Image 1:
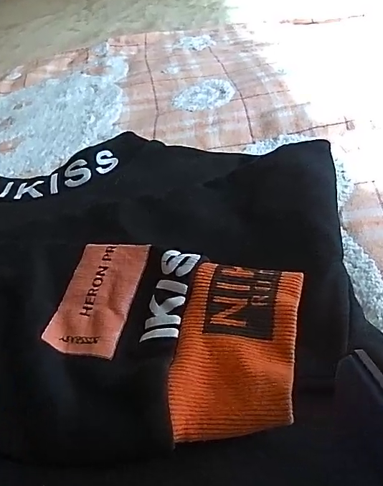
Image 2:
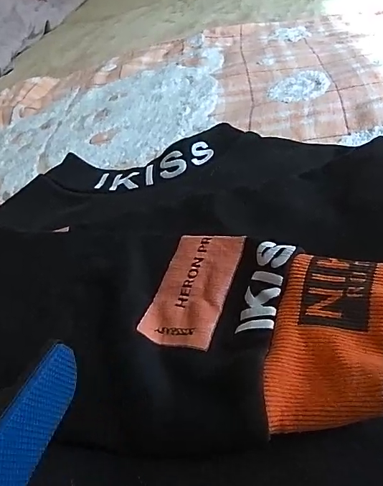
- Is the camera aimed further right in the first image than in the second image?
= yes
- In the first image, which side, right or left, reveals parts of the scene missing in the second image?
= right
